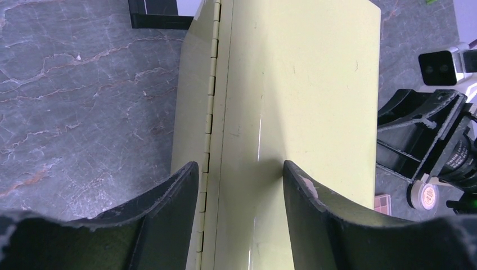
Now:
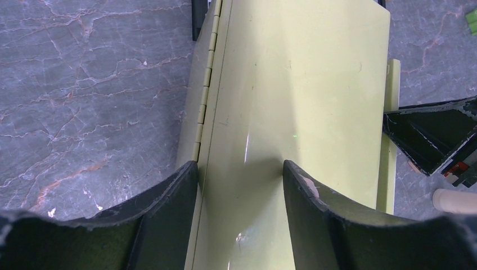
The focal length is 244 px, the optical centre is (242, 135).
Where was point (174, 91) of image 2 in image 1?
[117, 86]
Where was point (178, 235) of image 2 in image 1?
on the gripper
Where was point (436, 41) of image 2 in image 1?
[393, 12]
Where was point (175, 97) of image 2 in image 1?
[119, 93]
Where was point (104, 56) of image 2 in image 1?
[26, 53]
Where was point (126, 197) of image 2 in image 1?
[78, 207]
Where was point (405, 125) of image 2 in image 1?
moved
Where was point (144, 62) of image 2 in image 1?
[78, 57]
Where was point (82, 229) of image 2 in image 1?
on the gripper
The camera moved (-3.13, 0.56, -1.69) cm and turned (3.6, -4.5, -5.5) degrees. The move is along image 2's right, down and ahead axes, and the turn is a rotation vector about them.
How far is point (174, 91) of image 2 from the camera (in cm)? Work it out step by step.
Match in image 1: (117, 86)
Lens distortion: small
Corrected for the turn = (117, 86) rotated by (-3.6, 4.5, 5.5) degrees = (146, 93)
Shift in x = 146 - 174 = -28 px
Pixels from centre = 146 - 242 = -96 px
Depth = (focal length * move right - pixels from centre * move ahead) / shift = (244 * (-3.13) - (-96) * (-1.69)) / (-28) = (-763.72 - 162.24) / (-28) = -925.96 / (-28) = 33.1 cm
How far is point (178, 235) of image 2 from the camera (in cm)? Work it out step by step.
Match in image 1: it moves with the camera, so can't triangulate
Depth ~ 10.2 cm
